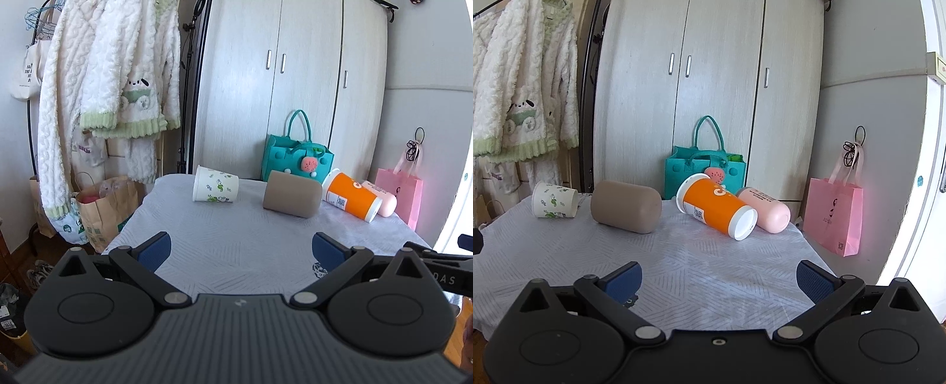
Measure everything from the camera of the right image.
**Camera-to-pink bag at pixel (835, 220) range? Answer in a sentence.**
Looking through the camera, the pink bag at pixel (835, 220) is about 32.4 inches away.

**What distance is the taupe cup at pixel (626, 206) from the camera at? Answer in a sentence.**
The z-distance from the camera to the taupe cup at pixel (626, 206) is 13.6 inches.

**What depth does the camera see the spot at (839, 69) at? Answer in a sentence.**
The distance between the lens and the spot at (839, 69) is 36.1 inches.

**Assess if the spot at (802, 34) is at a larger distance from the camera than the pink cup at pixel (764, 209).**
yes

